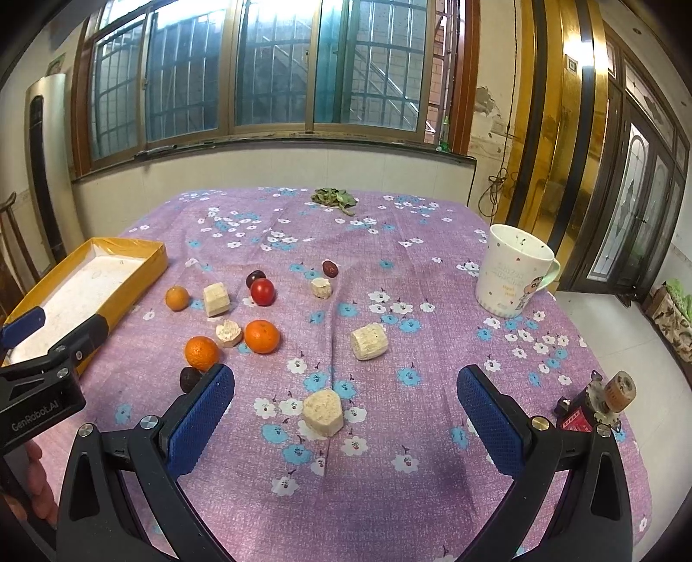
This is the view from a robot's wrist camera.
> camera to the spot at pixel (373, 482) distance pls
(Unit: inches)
About 6.1 in
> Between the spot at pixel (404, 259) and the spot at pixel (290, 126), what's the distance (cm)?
About 122.4 cm
